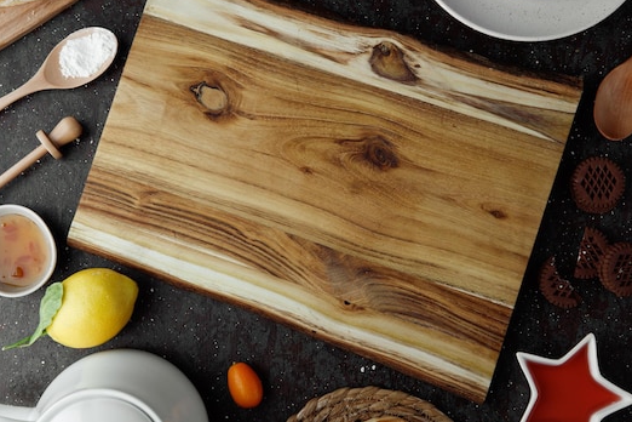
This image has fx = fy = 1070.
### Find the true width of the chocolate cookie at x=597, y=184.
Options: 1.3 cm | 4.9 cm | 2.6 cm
4.9 cm

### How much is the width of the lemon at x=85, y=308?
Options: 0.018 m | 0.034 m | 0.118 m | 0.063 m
0.063 m

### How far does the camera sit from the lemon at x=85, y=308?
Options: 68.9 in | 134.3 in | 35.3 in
35.3 in

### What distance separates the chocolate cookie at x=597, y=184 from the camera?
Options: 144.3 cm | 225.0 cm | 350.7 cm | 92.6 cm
92.6 cm

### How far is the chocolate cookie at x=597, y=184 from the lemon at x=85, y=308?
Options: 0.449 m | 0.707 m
0.449 m

